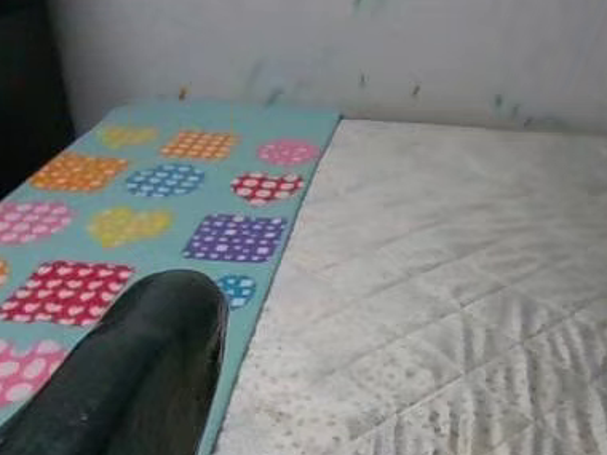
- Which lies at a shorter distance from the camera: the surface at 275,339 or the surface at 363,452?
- The surface at 363,452
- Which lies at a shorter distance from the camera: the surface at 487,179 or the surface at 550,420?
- The surface at 550,420
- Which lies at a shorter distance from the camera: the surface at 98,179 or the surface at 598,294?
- The surface at 598,294
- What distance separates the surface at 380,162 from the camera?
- About 126.4 cm
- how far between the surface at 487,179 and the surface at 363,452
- About 70.9 cm
